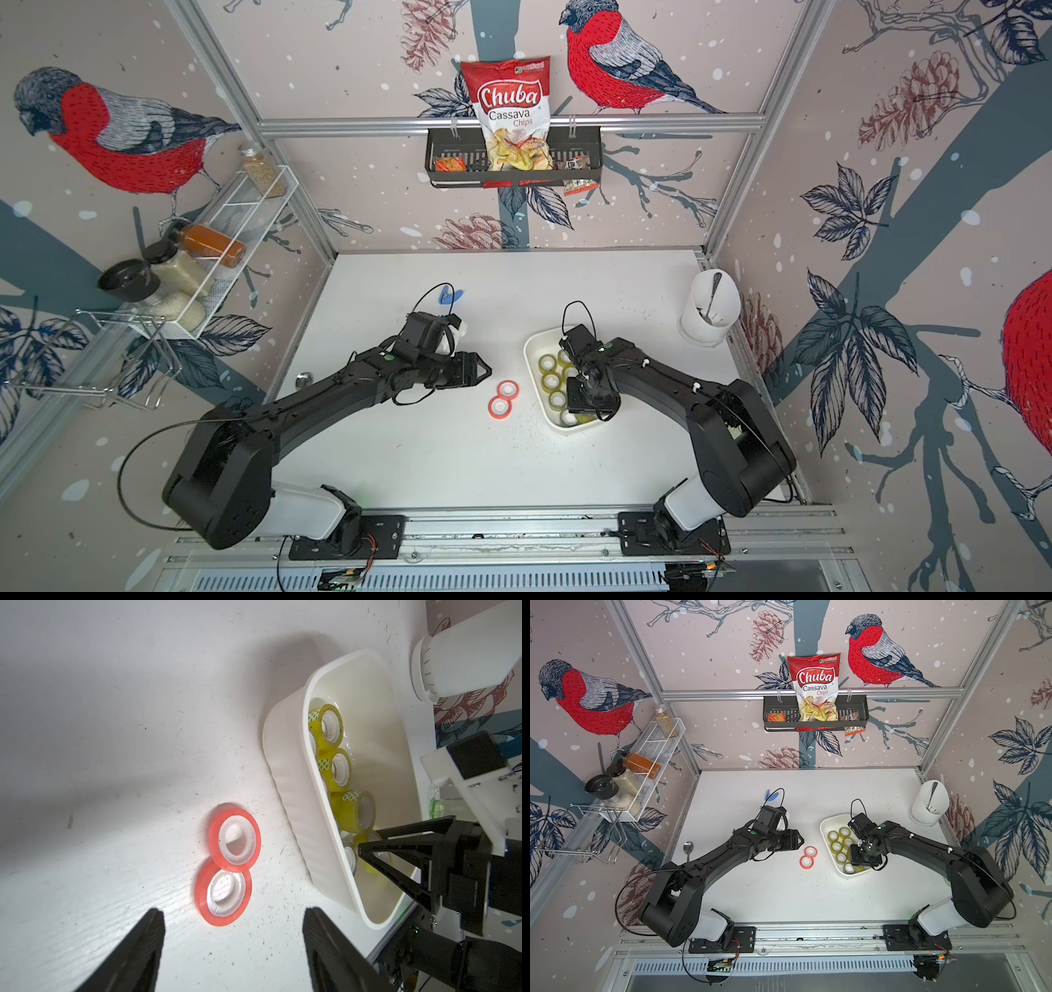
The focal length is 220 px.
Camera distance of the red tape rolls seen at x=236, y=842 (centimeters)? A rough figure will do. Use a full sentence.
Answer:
The red tape rolls seen at x=236, y=842 sits 20cm from the camera.
